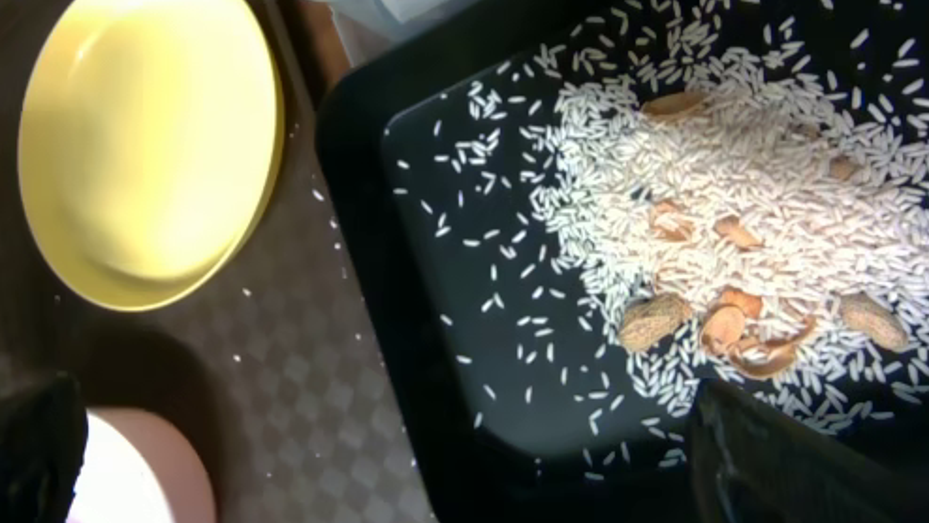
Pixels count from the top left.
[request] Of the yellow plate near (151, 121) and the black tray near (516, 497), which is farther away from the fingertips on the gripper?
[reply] the yellow plate
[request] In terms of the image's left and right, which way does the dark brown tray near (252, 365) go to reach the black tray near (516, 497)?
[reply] right
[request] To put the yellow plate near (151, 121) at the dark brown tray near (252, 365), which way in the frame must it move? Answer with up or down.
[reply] down
